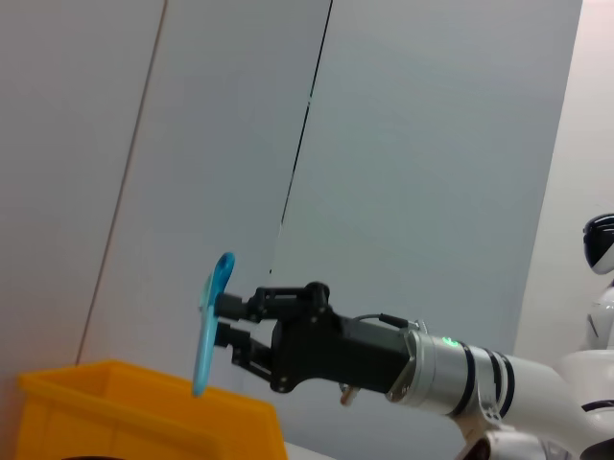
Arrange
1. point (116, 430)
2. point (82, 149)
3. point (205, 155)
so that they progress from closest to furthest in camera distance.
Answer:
point (116, 430) < point (82, 149) < point (205, 155)

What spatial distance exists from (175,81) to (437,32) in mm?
529

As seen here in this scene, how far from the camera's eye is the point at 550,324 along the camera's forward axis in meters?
2.33

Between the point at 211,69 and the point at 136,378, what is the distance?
361 mm

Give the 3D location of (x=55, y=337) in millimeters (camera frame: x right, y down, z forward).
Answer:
(-223, 96, 536)

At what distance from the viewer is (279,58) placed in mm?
861

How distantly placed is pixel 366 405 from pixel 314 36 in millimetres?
601

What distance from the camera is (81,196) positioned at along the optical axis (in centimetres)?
53.2

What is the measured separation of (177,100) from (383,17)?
496mm

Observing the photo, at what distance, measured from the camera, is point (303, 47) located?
0.93 meters

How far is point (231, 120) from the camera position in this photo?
761mm

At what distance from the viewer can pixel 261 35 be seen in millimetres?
797

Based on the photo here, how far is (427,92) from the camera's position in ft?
3.18

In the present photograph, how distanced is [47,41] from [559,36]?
805mm

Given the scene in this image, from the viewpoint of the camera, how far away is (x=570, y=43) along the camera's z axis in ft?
3.12

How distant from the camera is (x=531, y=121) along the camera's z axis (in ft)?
3.09

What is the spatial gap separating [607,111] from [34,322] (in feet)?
7.97

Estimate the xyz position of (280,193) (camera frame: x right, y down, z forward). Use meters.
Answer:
(-0.032, -0.064, 0.951)

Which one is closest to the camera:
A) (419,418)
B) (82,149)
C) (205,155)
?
(82,149)

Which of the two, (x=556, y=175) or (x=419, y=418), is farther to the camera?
(x=556, y=175)

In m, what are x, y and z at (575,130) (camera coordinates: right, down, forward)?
(1.106, -0.411, 2.378)

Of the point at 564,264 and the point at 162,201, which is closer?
the point at 162,201

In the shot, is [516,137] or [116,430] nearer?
[116,430]
